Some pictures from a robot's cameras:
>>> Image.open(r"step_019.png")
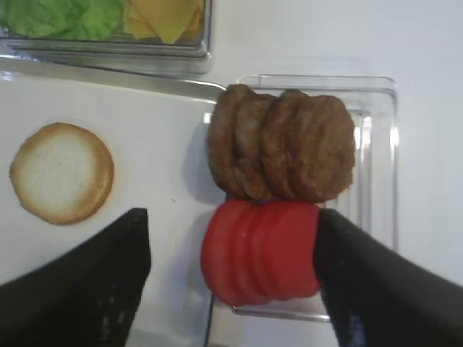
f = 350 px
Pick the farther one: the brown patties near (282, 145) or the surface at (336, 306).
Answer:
The brown patties near (282, 145) is the more distant one.
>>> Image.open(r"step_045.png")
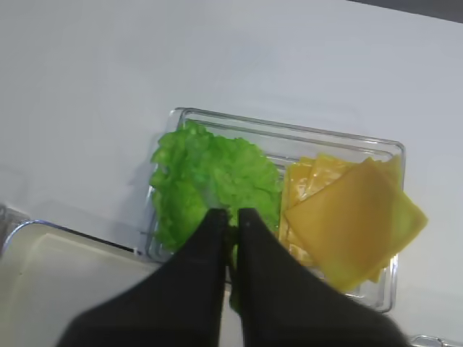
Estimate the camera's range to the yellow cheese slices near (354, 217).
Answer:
I'd say 28.6 centimetres.
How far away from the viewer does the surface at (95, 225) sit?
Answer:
It's about 35.7 centimetres away.
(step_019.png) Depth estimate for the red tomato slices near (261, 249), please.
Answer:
Maybe 27.6 centimetres.
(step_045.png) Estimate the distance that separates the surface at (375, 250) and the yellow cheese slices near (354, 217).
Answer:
Somewhere around 3.1 centimetres.
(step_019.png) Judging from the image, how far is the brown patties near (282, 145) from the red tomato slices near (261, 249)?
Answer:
Somewhere around 8.4 centimetres.
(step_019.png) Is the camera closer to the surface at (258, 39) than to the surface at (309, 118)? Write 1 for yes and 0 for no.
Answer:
0
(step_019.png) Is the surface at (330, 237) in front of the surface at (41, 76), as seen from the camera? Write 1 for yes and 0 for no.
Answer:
1
